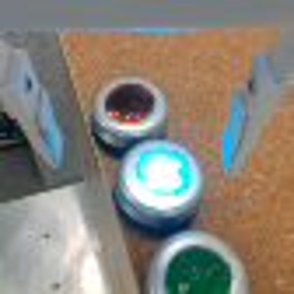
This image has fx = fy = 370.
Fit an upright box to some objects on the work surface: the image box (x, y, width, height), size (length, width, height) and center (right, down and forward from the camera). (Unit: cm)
silver button with blue light: [116, 140, 87, 88]; [6.3, 6.3, 4.5]; [1.0, 3.3, 28.8] cm
silver button with red top: [91, 77, 77, 70]; [6.2, 6.2, 4.0]; [-1.5, -2.5, 32.9] cm

